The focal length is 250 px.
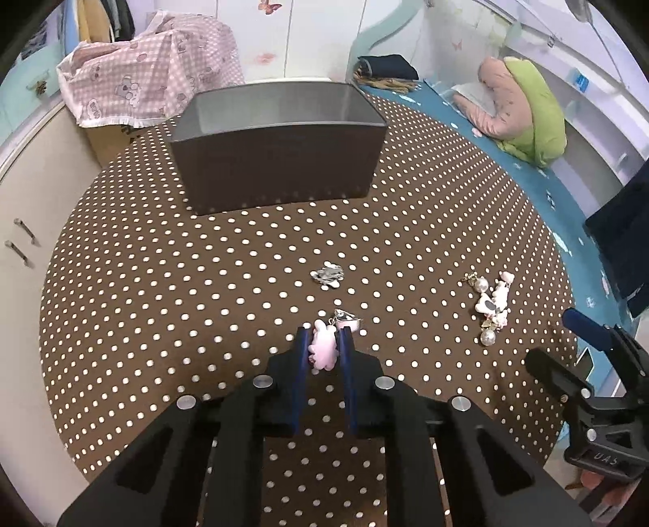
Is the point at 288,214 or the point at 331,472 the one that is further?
the point at 288,214

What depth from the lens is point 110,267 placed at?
5.71 inches

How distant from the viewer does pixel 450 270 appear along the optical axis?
0.18 m

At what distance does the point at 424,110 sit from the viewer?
102.4 centimetres

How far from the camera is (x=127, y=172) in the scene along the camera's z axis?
20.1 cm

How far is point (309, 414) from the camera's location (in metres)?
0.12

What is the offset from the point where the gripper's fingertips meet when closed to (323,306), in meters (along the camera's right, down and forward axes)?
(-0.001, -0.014, 0.022)

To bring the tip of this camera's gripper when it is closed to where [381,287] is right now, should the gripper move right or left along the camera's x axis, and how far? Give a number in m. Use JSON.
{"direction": "right", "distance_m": 0.037}

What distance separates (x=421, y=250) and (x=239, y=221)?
14.0 cm

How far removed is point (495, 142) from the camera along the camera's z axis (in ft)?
3.33

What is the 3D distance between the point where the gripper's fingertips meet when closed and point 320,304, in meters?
0.03

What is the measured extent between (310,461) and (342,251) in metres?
0.14

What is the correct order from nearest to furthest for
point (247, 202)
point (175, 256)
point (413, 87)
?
point (175, 256) → point (247, 202) → point (413, 87)

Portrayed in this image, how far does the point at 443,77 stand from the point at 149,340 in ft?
6.75

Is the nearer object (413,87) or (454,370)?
(454,370)

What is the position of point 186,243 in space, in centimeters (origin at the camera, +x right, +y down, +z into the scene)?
(-10.3, -2.2, 16.4)

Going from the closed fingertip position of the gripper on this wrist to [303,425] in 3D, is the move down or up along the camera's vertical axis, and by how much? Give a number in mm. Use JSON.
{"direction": "down", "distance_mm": 47}

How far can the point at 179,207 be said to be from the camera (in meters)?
0.18

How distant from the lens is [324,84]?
7.25 inches

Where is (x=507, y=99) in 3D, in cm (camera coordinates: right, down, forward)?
(95.4, -91.2, 81.3)

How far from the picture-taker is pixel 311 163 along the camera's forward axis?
0.529ft

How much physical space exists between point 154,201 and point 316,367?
0.20 metres

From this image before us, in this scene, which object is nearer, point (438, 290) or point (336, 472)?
point (336, 472)

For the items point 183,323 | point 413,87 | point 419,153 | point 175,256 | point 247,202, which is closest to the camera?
point 183,323

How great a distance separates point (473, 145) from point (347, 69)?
1.40m

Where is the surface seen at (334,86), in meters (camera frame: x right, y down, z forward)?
(0.008, -0.174, 0.188)

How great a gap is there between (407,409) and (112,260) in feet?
0.72
